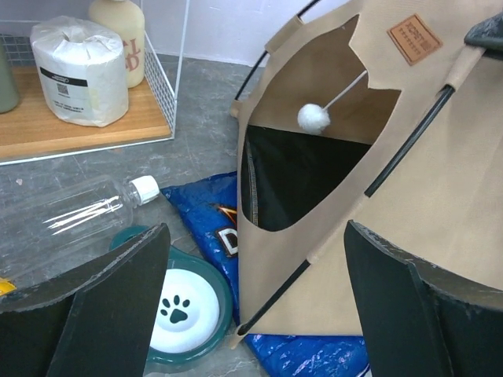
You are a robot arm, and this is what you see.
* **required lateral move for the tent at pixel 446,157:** right
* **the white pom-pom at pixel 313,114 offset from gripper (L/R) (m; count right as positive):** 0.075
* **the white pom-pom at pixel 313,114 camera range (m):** 0.477
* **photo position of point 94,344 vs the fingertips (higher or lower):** lower
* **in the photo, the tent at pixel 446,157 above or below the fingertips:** above
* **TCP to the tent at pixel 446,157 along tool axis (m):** 0.132
